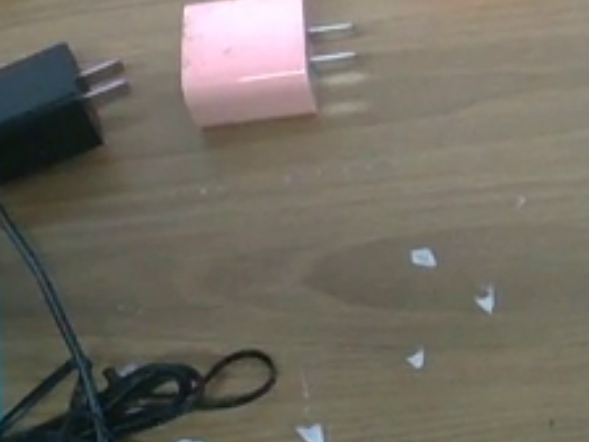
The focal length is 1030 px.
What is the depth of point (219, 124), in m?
0.352
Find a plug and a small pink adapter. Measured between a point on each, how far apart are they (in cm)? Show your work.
Plug: at (24, 117), depth ≈ 34.7 cm
Small pink adapter: at (245, 64), depth ≈ 33.8 cm
Offset across the image ≈ 7.5 cm
Depth offset = 34.7 - 33.8 = 0.9 cm
Distance = sqrt(offset across the image^2 + depth offset^2) = sqrt(7.5^2 + 0.9^2) = 7.6 cm
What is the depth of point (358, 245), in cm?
31.9
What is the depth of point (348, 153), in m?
0.339
